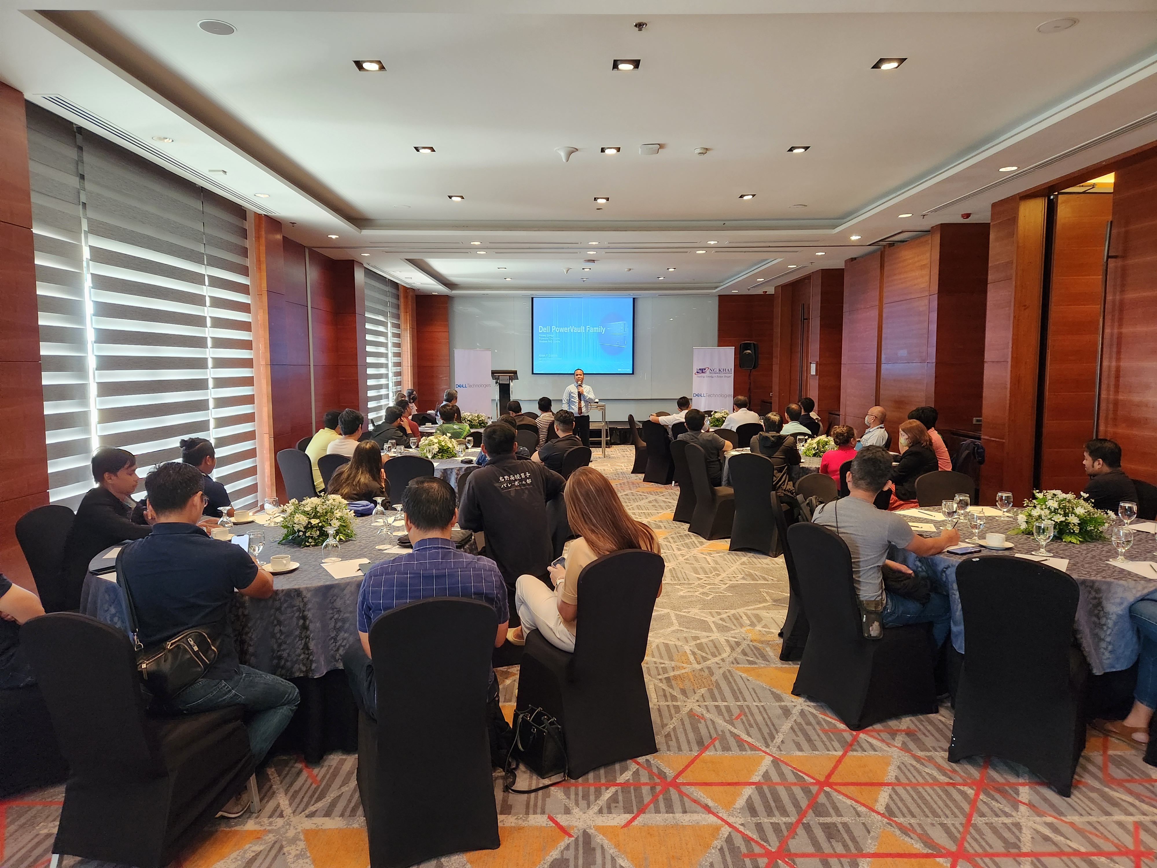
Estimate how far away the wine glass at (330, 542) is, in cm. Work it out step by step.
Endpoints: (328, 526), (331, 562)
Real size ≈ 17.3 cm
Size in pixels = √((331 - 328)² + (562 - 526)²) = 36 px
Focal length ≈ 770 px
Distance from the camera = focal length · real size / size in pixels = 770 · 17.3 / 36 = 370.0 cm
